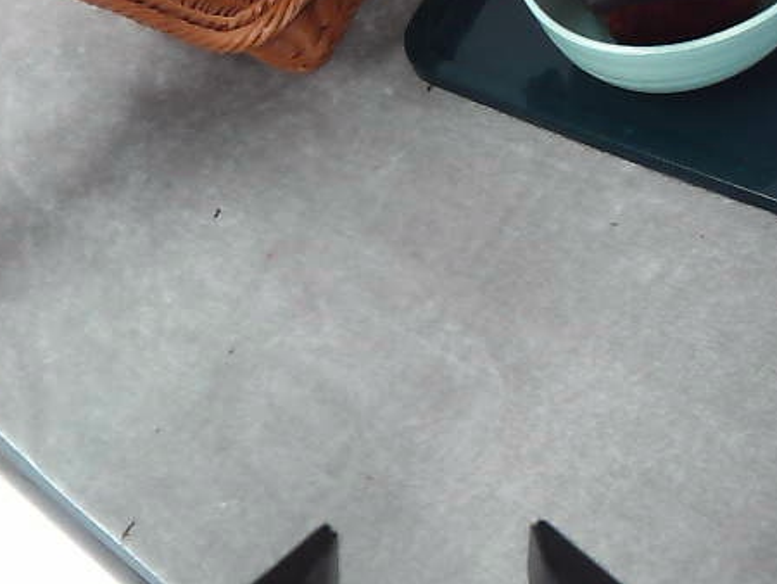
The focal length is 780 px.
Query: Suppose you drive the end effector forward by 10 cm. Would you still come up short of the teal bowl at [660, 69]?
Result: yes
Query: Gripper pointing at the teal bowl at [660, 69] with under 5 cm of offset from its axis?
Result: no
